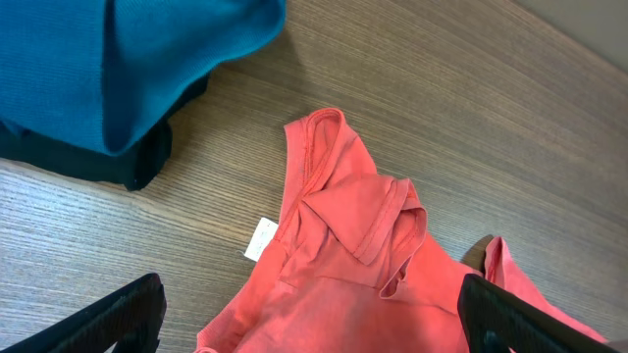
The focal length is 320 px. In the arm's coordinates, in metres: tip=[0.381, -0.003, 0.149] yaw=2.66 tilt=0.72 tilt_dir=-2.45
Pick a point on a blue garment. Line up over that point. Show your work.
Blue garment: pixel (103, 58)
Where the gripper would land: (245, 259)
Error right in the image ≈ -0.082 m
Error up in the image ≈ 0.096 m
Image right, in the arm's axes = (cos(yaw), sin(yaw)) = (cos(2.66), sin(2.66)) = (-0.886, 0.463)
Image up, in the arm's axes = (-sin(yaw), cos(yaw)) = (-0.463, -0.886)
Move = error right × image right + error up × image up = -0.082 × (-0.886, 0.463) + 0.096 × (-0.463, -0.886) = (0.028, -0.123) m
Target = tip + move = (0.381, -0.003) + (0.028, -0.123) = (0.409, -0.126) m
Distance to move = √(0.028² + (-0.123)²) = 0.126 m
Already lined up (within 0.02 m)? 0.126 ≥ 0.02, so no
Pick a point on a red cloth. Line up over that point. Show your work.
Red cloth: pixel (351, 288)
Where the gripper would land: (245, 259)
Error right in the image ≈ 0.076 m
Error up in the image ≈ -0.021 m
Image right, in the arm's axes = (cos(yaw), sin(yaw)) = (cos(2.66), sin(2.66)) = (-0.886, 0.463)
Image up, in the arm's axes = (-sin(yaw), cos(yaw)) = (-0.463, -0.886)
Move = error right × image right + error up × image up = 0.076 × (-0.886, 0.463) + (-0.021) × (-0.463, -0.886) = (-0.058, 0.054) m
Target = tip + move = (0.381, -0.003) + (-0.058, 0.054) = (0.323, 0.051) m
Distance to move = √((-0.058)² + 0.054²) = 0.079 m
Already lined up (within 0.02 m)? 0.079 ≥ 0.02, so no
